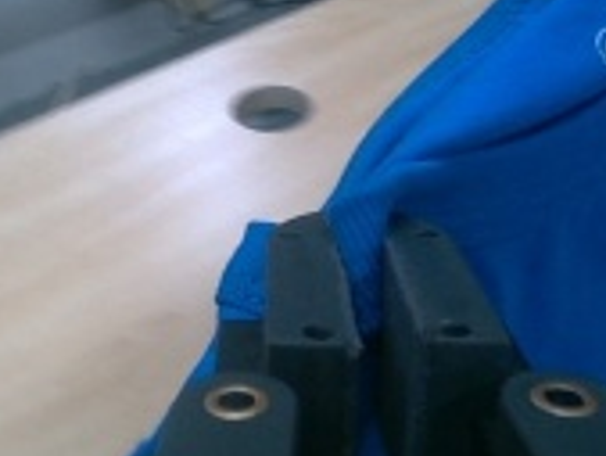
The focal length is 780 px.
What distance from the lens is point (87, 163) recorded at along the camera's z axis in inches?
17.00

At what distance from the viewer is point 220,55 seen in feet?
1.682

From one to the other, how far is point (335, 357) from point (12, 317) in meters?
0.308

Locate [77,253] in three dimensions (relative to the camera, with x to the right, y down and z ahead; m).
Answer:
(-0.113, 0.012, 0.382)

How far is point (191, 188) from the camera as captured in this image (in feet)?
1.368

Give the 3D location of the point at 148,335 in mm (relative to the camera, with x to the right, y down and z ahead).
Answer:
(-69, 48, 345)

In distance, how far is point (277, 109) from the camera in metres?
0.470

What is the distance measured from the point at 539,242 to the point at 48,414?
24.7 cm

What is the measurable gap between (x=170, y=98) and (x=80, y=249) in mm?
134

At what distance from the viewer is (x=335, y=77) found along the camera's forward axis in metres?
0.496

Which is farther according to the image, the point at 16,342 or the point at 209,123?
the point at 209,123

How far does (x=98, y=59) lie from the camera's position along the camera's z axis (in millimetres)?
1571

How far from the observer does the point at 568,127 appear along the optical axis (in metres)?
0.125

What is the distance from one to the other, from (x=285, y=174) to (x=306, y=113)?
5.9 cm

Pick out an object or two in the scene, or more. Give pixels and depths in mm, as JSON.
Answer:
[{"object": "blue T-shirt", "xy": [589, 145], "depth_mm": 129}]

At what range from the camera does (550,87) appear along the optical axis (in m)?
0.123

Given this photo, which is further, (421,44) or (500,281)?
(421,44)

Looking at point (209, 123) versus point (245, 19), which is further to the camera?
point (245, 19)
